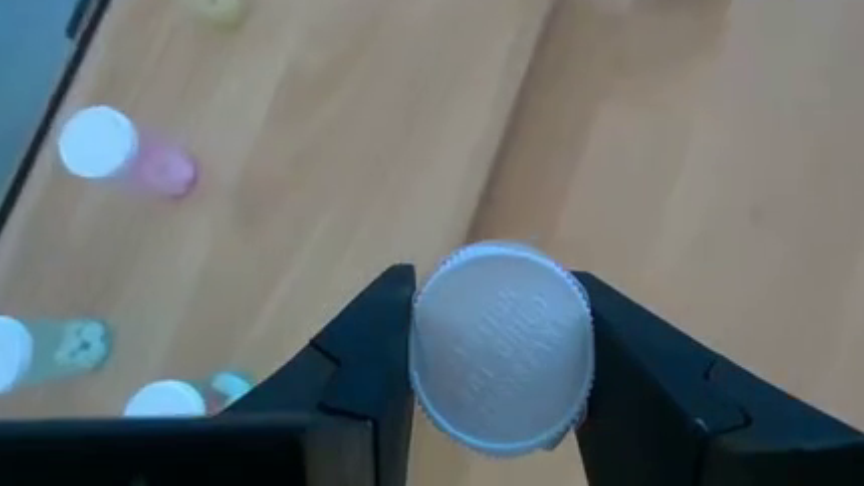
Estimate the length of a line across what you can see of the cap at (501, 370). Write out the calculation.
True size ≈ 2.8 cm
Opposite edges: (501, 244), (501, 456)
Apparent size = 456 - 244 = 212 px
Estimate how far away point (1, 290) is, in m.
0.285
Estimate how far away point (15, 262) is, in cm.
28.7
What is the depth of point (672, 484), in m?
0.063
